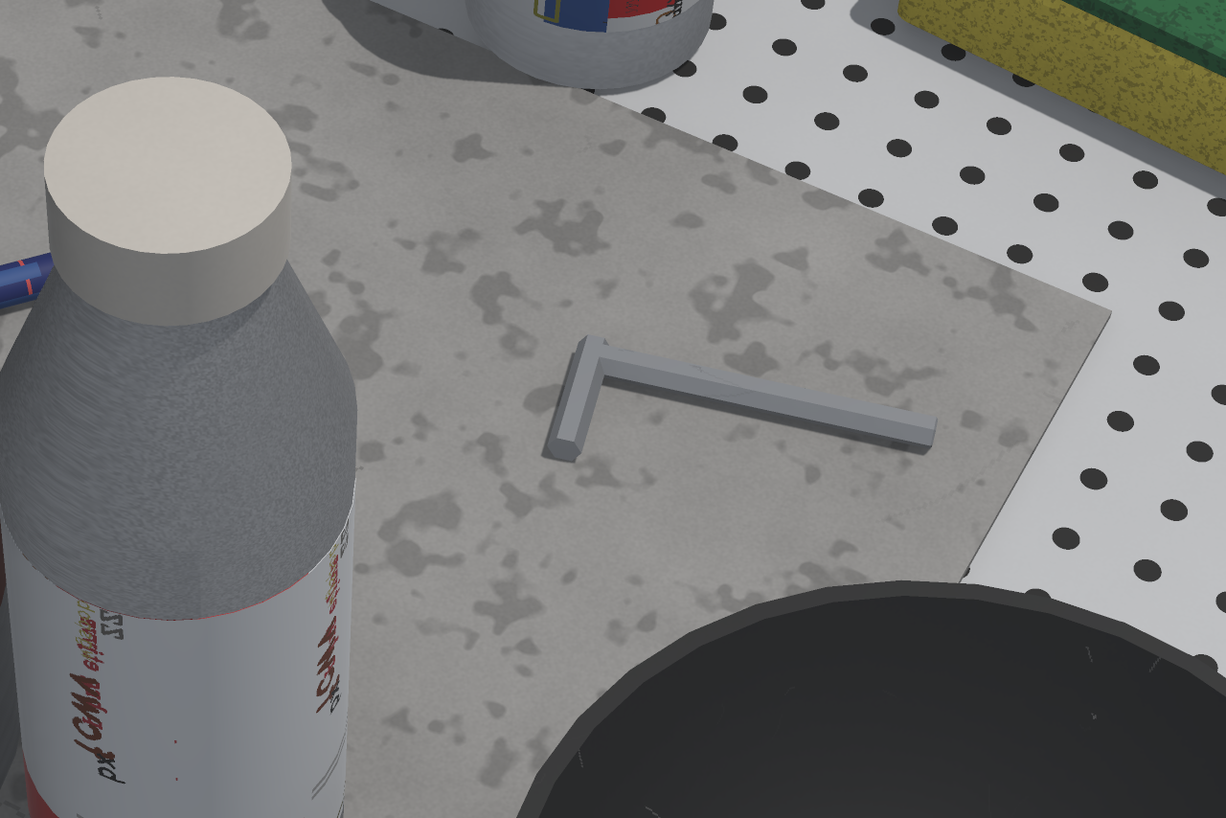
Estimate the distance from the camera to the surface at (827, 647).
Around 51.6 centimetres.

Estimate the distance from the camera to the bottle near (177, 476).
Around 42.1 centimetres.

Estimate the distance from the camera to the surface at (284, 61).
Around 63.5 centimetres.

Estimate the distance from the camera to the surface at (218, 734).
Around 46.0 centimetres.

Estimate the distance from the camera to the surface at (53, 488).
Around 42.6 centimetres.

